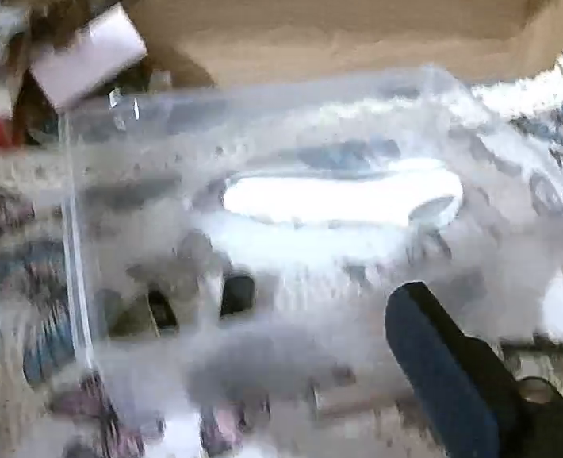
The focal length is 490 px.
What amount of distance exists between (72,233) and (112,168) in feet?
0.388

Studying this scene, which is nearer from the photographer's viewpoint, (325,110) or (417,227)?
(417,227)

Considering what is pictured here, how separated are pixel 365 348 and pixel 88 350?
0.127 metres

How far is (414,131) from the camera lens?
0.376 metres

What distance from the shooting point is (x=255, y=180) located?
295 millimetres

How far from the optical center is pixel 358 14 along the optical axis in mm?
405

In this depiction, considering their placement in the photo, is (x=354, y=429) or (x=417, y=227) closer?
(x=354, y=429)

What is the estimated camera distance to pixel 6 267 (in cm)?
23.9

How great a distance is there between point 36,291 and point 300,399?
0.480 ft

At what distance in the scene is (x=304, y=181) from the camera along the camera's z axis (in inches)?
11.40

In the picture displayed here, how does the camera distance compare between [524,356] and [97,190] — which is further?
[97,190]

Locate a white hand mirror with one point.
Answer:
[338, 194]

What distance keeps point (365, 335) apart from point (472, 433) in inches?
5.32

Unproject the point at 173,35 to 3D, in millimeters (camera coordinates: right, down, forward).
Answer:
(-83, -152, 355)

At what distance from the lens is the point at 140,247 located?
0.904 feet

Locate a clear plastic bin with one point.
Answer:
(82, 209)

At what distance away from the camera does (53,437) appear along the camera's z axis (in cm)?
18.6

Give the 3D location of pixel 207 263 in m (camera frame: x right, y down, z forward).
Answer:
(-0.041, 0.019, 0.273)

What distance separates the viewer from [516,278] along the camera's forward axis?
28.5cm
